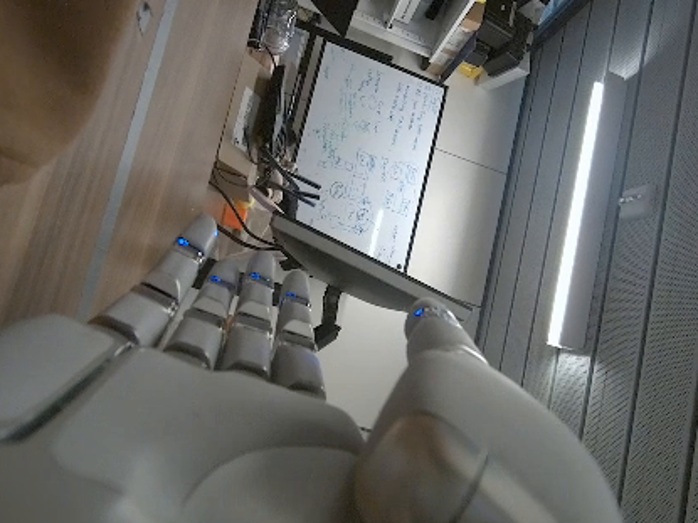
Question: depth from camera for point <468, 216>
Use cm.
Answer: Approx. 260.3 cm.

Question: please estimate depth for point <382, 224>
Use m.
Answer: Approx. 2.169 m.

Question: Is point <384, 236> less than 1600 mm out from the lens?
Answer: No.

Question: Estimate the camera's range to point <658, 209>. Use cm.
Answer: Approx. 163.5 cm.

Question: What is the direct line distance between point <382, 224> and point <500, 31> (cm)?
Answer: Approx. 127.6 cm.

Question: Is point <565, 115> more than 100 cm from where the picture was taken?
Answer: Yes.

